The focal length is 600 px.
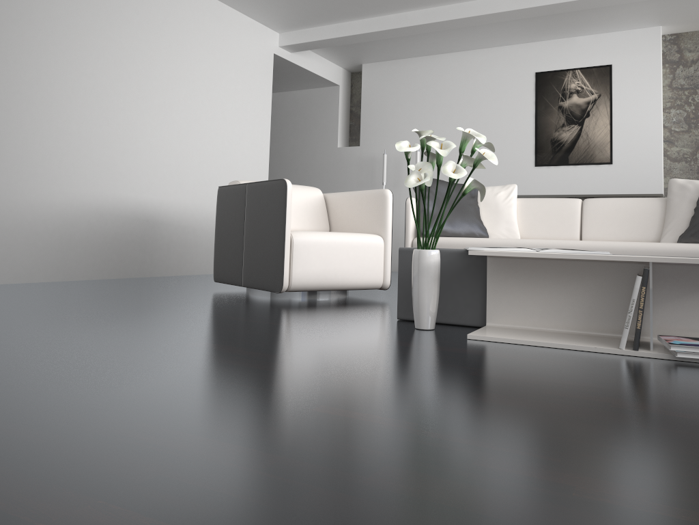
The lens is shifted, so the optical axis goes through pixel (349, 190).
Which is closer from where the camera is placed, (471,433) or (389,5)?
(471,433)

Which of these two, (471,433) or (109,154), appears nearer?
(471,433)

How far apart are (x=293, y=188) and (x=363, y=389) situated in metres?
2.70

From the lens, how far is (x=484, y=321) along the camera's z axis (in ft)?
8.01

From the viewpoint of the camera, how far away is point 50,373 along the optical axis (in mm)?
1430

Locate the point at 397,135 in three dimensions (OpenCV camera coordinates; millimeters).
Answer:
(566, -649, 7069)

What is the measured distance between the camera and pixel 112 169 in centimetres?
448

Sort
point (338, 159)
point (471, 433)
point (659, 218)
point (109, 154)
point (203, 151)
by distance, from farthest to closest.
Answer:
point (338, 159) → point (203, 151) → point (109, 154) → point (659, 218) → point (471, 433)

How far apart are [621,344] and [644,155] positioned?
4413mm

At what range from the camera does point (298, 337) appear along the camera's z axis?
6.80 feet

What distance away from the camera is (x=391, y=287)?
177 inches

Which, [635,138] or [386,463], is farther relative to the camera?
[635,138]

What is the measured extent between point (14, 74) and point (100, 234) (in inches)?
48.3

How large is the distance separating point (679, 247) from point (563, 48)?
331 cm

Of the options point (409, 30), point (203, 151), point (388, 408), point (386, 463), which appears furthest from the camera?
point (409, 30)

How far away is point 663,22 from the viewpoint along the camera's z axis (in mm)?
5719

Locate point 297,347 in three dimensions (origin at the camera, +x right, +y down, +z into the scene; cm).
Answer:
(-16, 49, 188)

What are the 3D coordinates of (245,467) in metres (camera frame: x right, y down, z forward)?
(-0.15, 0.41, 0.88)

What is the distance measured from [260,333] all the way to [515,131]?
4.90 m

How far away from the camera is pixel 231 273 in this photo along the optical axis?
363cm

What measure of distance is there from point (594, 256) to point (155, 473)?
62.1 inches

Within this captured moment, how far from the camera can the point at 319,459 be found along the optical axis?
3.03 ft

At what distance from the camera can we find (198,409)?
3.84 feet
